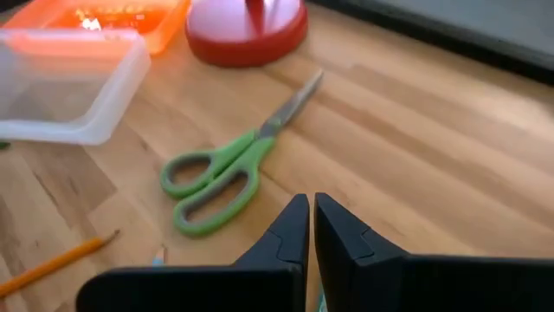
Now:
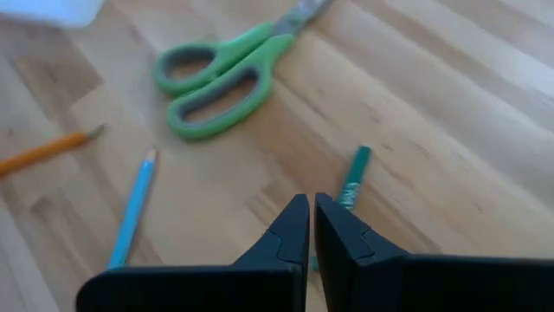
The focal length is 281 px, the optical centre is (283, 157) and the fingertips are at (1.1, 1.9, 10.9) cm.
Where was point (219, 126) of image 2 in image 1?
[217, 223]
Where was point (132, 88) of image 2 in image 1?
[142, 194]
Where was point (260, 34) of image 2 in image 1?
[248, 138]
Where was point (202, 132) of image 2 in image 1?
[203, 229]
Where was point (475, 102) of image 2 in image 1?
[433, 181]
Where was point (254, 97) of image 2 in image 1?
[245, 194]
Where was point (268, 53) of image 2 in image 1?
[255, 154]
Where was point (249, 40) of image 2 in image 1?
[239, 144]
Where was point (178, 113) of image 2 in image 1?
[182, 214]
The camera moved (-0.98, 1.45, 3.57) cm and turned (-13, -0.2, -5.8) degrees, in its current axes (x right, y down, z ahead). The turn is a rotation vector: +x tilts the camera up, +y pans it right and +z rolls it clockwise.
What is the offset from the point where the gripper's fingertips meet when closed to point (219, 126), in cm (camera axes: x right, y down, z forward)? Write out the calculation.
Match in image 1: (217, 223)
Lens distortion: small
Without the rotation = (217, 223) rotated by (13, 0.2, 5.8) degrees = (217, 151)
Disparity in y = 151 - 126 = 25 px
Pixels from centre = 151 - 157 = -6 px
Depth = (focal length · move down - pixels from centre · move ahead) / disparity = (281 · 1.45 - (-6) · 3.57) / 25 = (407.45 - (-21.42)) / 25 = 428.87 / 25 = 17.2 cm
Right of the camera = (x - centre x) · depth / focal length = (219 - 283) · 17.2 / 281 = -3.9 cm
Down from the camera = (y - centre y) · depth / focal length = (126 - 157) · 17.2 / 281 = -1.9 cm
Offset = (right, down, depth) - fingertips = (-3.9, -1.9, 17.2) - (1.1, 1.9, 10.9) = (-5.0, -3.8, 6.3) cm
Would closing now pinch that exact spot? no
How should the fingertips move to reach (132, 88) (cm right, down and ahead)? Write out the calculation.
Match in image 1: (142, 194)
Lens distortion: small
Without the rotation = (142, 194) rotated by (13, 0.2, 5.8) degrees = (143, 116)
Disparity in y = 116 - 88 = 28 px
Pixels from centre = 116 - 157 = -41 px
Depth = (focal length · move down - pixels from centre · move ahead) / disparity = (281 · 1.45 - (-41) · 3.57) / 28 = (407.45 - (-146.37)) / 28 = 553.82 / 28 = 19.8 cm
Right of the camera = (x - centre x) · depth / focal length = (132 - 283) · 19.8 / 281 = -10.6 cm
Down from the camera = (y - centre y) · depth / focal length = (88 - 157) · 19.8 / 281 = -4.9 cm
Offset = (right, down, depth) - fingertips = (-10.6, -4.9, 19.8) - (1.1, 1.9, 10.9) = (-11.7, -6.8, 8.9) cm
Would closing now pinch that exact spot? no
